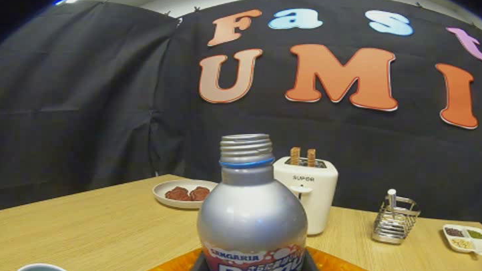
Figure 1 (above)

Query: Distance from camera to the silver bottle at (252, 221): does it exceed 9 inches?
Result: no
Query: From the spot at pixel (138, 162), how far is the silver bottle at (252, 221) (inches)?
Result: 34.2
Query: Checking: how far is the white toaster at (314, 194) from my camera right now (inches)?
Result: 14.9
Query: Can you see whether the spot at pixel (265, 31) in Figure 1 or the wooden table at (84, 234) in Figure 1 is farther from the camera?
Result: spot at pixel (265, 31) in Figure 1
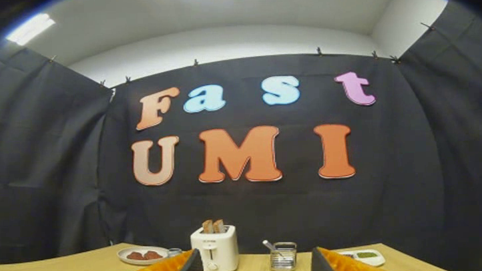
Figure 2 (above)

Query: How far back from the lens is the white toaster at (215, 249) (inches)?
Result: 21.3
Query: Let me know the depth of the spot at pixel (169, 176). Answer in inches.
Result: 40.3
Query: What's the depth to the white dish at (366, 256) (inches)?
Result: 20.8
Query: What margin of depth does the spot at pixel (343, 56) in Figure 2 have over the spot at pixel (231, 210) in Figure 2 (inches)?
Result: 7.5
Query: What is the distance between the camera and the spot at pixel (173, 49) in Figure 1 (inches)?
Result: 38.7
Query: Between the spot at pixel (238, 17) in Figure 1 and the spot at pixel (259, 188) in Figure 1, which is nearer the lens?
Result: spot at pixel (259, 188) in Figure 1
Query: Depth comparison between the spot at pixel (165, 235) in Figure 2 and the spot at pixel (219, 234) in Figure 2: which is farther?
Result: spot at pixel (165, 235) in Figure 2
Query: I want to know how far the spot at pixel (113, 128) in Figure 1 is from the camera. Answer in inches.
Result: 30.5
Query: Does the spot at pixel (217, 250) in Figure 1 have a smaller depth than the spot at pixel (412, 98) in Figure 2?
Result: yes
